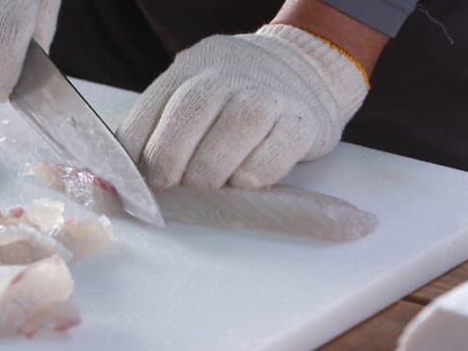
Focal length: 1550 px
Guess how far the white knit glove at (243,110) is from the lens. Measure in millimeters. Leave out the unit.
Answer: 979
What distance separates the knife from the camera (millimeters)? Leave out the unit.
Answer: 1006
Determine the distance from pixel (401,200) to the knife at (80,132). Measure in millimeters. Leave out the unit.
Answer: 212
